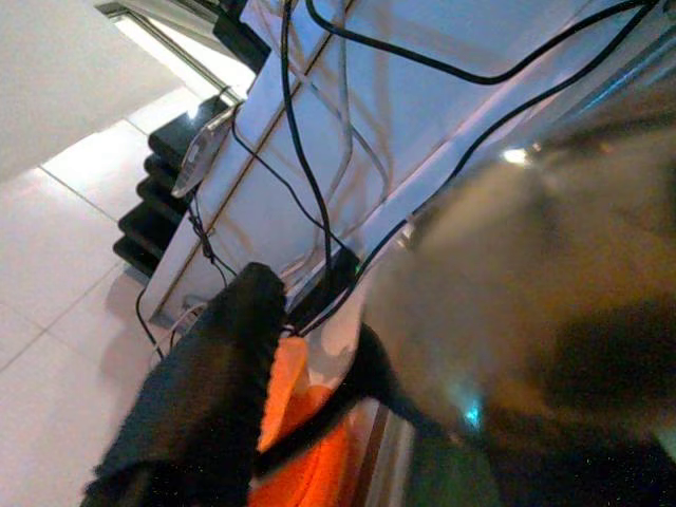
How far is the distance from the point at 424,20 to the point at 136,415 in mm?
390

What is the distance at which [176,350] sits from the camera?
0.250 feet

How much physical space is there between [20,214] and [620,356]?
40.61 inches

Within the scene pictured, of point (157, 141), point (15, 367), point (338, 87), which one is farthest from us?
point (15, 367)

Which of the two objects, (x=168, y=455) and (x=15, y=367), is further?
(x=15, y=367)

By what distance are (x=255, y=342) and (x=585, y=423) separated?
0.059 metres

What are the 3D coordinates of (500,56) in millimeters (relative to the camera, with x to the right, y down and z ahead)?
(140, -169, 372)

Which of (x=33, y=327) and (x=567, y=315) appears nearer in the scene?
(x=567, y=315)

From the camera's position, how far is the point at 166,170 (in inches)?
26.06

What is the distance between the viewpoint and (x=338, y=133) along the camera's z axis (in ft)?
1.504

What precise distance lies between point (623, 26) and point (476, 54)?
0.108m

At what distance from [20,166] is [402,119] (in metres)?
0.862

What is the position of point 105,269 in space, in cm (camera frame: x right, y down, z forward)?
(-48.9, 4.4, 87.4)

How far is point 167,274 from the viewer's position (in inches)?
29.50

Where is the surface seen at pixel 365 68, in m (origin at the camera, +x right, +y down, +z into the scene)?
(0.024, -0.174, 0.408)

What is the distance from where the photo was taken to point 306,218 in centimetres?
55.1

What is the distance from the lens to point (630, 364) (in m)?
0.070

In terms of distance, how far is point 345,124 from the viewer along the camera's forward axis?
1.384 ft

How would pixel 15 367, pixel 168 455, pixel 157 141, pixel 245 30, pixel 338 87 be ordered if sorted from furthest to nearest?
pixel 15 367
pixel 157 141
pixel 245 30
pixel 338 87
pixel 168 455

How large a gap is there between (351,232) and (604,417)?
48.2cm

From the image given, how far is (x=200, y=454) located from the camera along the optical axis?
6.2 cm

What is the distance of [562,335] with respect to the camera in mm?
77

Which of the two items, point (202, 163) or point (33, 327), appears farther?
point (33, 327)
